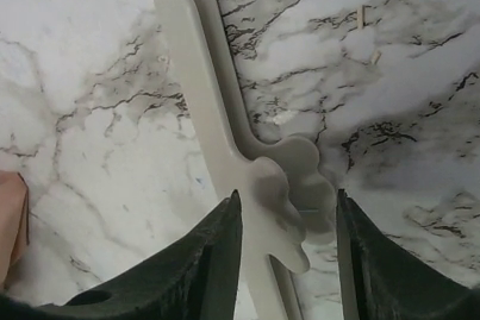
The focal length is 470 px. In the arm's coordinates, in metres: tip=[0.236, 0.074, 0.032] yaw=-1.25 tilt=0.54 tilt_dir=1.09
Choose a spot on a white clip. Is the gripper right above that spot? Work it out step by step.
White clip: at (287, 198)
Going straight down, the gripper lands at: (311, 180)
Offset right in the image ≈ -0.005 m
Offset up in the image ≈ -0.003 m
Image right, in the arm's axes = (cos(yaw), sin(yaw)) = (cos(-1.25), sin(-1.25)) = (0.315, -0.949)
Image up, in the arm's axes = (-sin(yaw), cos(yaw)) = (0.949, 0.315)
Move = offset right × image right + offset up × image up = -0.005 × (0.315, -0.949) + (-0.003) × (0.949, 0.315) = (-0.004, 0.004) m
Goal = tip + move = (0.236, 0.074) + (-0.004, 0.004) = (0.232, 0.078) m
Distance to move = √((-0.004)² + 0.004²) = 0.006 m
Lined up (within 0.02 m)? 0.006 < 0.02, so yes
